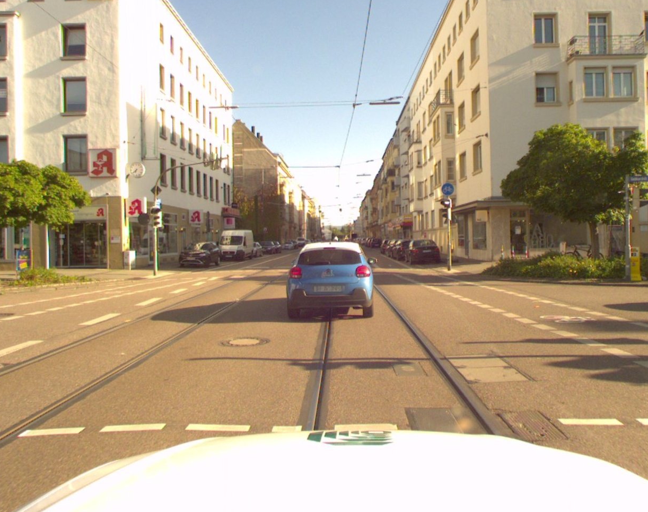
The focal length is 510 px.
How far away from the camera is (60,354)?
771 centimetres

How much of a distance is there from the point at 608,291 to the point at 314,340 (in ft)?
33.6

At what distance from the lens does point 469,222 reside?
105 feet

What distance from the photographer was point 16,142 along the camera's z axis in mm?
28202

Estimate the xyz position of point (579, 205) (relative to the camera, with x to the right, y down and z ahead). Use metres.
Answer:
(9.04, -1.77, 17.69)

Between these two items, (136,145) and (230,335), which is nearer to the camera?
(230,335)

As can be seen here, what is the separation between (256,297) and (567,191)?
11440 millimetres

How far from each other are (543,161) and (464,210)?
11178 mm

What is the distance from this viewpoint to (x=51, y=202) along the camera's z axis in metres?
20.2

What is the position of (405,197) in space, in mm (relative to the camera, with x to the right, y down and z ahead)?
(9873, -6910, 60717)

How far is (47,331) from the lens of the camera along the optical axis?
9559mm

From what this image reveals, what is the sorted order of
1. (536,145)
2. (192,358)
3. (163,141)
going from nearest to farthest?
(192,358), (536,145), (163,141)

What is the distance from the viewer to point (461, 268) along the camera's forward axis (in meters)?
24.7

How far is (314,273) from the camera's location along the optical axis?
9.47 meters

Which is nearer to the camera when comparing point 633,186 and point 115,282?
point 633,186

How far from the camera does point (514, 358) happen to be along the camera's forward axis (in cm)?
645

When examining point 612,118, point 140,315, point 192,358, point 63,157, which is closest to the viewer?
point 192,358

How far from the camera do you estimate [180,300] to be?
14.1 metres

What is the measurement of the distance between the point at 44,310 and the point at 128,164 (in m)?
18.1

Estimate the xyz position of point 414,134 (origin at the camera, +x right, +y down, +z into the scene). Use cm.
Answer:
(1008, -1318, 5563)

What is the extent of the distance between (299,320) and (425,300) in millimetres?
4096

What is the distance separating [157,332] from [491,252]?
72.2 feet

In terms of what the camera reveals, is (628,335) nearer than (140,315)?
Yes
